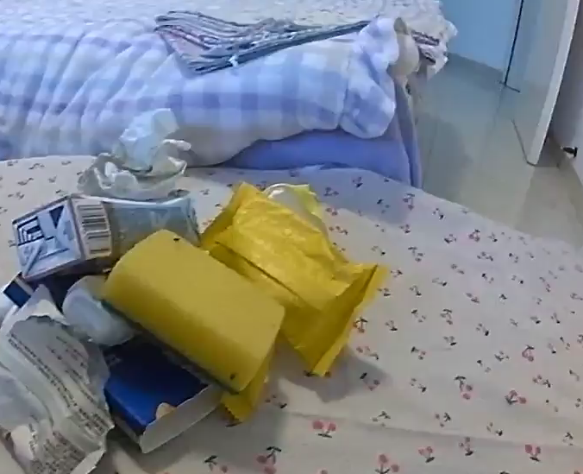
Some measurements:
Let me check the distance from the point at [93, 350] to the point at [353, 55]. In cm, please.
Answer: Approximately 38.5 cm
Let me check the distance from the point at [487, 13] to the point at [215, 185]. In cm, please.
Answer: Approximately 383.4 cm
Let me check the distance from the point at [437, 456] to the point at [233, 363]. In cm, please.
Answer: Approximately 14.3 cm
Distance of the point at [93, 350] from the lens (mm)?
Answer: Approximately 240 mm
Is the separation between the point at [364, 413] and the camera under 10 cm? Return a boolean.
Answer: False
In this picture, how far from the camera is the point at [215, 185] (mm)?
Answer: Approximately 518 mm
